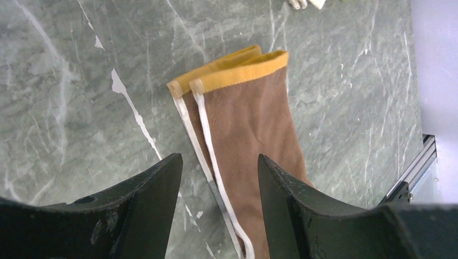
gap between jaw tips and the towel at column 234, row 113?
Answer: 4.0 in.
